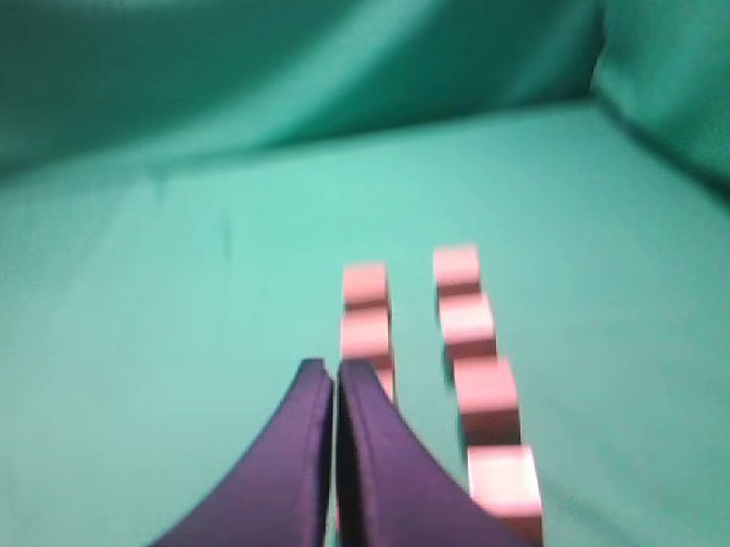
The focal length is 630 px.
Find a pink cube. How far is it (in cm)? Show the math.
Location: (465, 315)
Opposite edges: (441, 329), (494, 322)
Span in pixels = √((494 − 441)² + (329 − 322)²) = 53 px
Real span ≈ 3.1 cm
Depth = focal length × real span ÷ span in pixels = 630 × 3.1 ÷ 53 = 36.8 cm
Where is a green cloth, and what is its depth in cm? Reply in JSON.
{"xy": [671, 64], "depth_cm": 51.6}
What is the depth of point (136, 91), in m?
0.704
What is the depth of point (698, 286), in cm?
39.8
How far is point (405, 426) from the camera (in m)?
0.091
